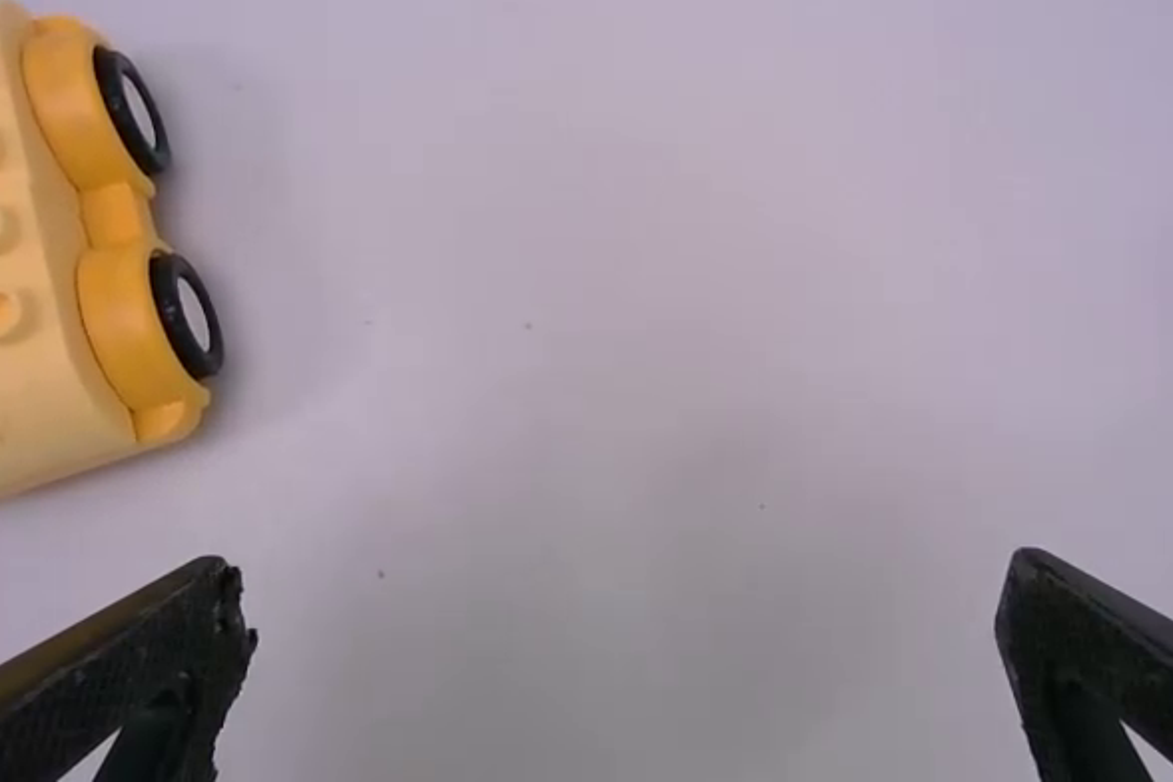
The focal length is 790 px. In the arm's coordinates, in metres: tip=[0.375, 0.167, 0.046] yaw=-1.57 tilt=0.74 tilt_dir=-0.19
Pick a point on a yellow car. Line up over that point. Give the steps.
Yellow car: at (98, 328)
Where the gripper would land: (562, 567)
Offset right in the image ≈ -0.086 m
Offset up in the image ≈ 0.043 m
Image right, in the arm's axes = (cos(yaw), sin(yaw)) = (cos(-1.57), sin(-1.57)) = (0.001, -1.000)
Image up, in the arm's axes = (-sin(yaw), cos(yaw)) = (1.000, 0.001)
Move = offset right · image right + offset up · image up = -0.086 · (0.001, -1.000) + 0.043 · (1.000, 0.001) = (0.043, 0.086) m
Target = tip + move = (0.375, 0.167) + (0.043, 0.086) = (0.418, 0.253) m
Length of the move = √(0.043² + 0.086²) = 0.096 m
Lined up to begin with (within 0.02 m)? 0.096 ≥ 0.02, so no
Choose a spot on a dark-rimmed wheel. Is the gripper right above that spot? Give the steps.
Dark-rimmed wheel: at (190, 324)
Where the gripper would land: (562, 567)
Offset right in the image ≈ -0.075 m
Offset up in the image ≈ 0.047 m
Image right, in the arm's axes = (cos(yaw), sin(yaw)) = (cos(-1.57), sin(-1.57)) = (0.001, -1.000)
Image up, in the arm's axes = (-sin(yaw), cos(yaw)) = (1.000, 0.001)
Move = offset right · image right + offset up · image up = -0.075 · (0.001, -1.000) + 0.047 · (1.000, 0.001) = (0.047, 0.075) m
Target = tip + move = (0.375, 0.167) + (0.047, 0.075) = (0.422, 0.242) m
Length of the move = √(0.047² + 0.075²) = 0.089 m
Lined up (within 0.02 m)? 0.089 ≥ 0.02, so no
